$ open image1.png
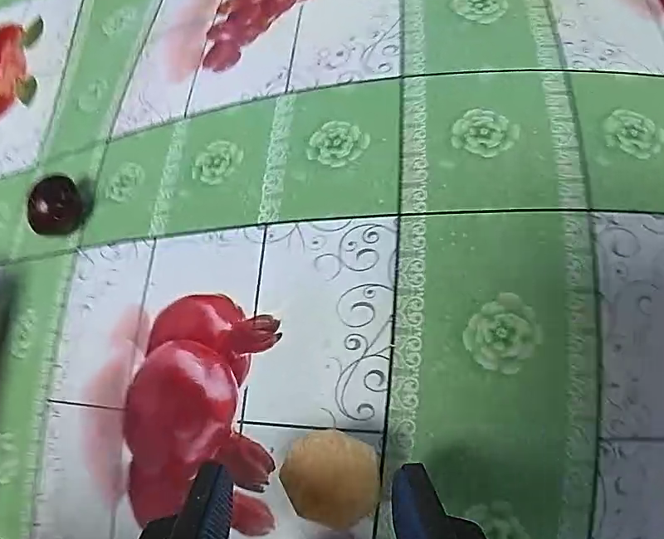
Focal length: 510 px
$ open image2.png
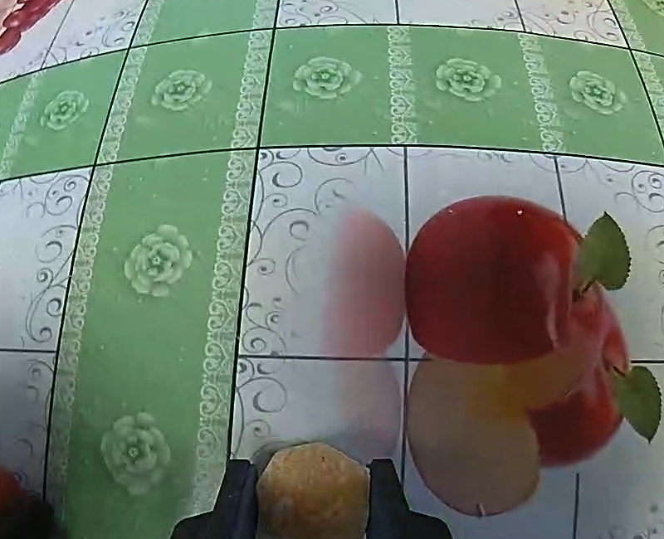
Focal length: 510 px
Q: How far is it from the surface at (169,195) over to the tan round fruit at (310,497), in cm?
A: 10.5 centimetres
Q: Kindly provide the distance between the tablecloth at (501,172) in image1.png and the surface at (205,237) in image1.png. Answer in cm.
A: 10.7 centimetres
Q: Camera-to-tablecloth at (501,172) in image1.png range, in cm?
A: 15.8 centimetres
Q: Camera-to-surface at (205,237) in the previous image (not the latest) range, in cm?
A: 18.5 centimetres
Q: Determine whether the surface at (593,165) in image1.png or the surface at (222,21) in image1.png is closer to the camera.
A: The surface at (593,165) in image1.png
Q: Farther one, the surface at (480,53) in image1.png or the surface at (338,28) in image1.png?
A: The surface at (338,28) in image1.png
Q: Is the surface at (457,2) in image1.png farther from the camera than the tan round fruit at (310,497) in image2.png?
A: Yes
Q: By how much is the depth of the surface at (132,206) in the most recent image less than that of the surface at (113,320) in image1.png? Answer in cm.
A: 2.7 centimetres
